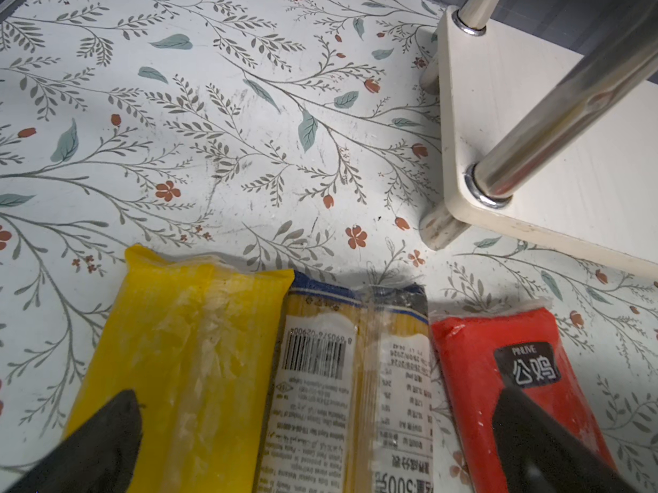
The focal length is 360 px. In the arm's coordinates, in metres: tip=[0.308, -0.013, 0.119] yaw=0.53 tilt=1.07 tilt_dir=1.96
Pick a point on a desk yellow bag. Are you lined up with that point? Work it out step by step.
Desk yellow bag: at (190, 333)
Going straight down, the gripper lands at: (267, 433)
Gap right in the image ~ -0.041 m
Gap up in the image ~ 0.038 m
Image right, in the arm's axes = (cos(yaw), sin(yaw)) = (cos(0.53), sin(0.53)) = (0.863, 0.506)
Image up, in the arm's axes = (-sin(yaw), cos(yaw)) = (-0.506, 0.863)
Move = gap right * image right + gap up * image up = -0.041 * (0.863, 0.506) + 0.038 * (-0.506, 0.863) = (-0.055, 0.012) m
Target = tip + move = (0.308, -0.013) + (-0.055, 0.012) = (0.253, -0.001) m
Length of the move = sqrt((-0.055)**2 + 0.012**2) = 0.056 m
Lined up (within 0.02 m)? 0.056 >= 0.02, so no
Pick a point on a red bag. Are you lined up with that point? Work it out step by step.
Red bag: at (489, 348)
Going straight down, the gripper lands at: (267, 433)
Gap right in the image ~ 0.122 m
Gap up in the image ~ 0.038 m
Image right, in the arm's axes = (cos(yaw), sin(yaw)) = (cos(0.53), sin(0.53)) = (0.863, 0.506)
Image up, in the arm's axes = (-sin(yaw), cos(yaw)) = (-0.506, 0.863)
Move = gap right * image right + gap up * image up = 0.122 * (0.863, 0.506) + 0.038 * (-0.506, 0.863) = (0.086, 0.095) m
Target = tip + move = (0.308, -0.013) + (0.086, 0.095) = (0.394, 0.082) m
Length of the move = sqrt(0.086**2 + 0.095**2) = 0.128 m
Lined up (within 0.02 m)? 0.128 >= 0.02, so no
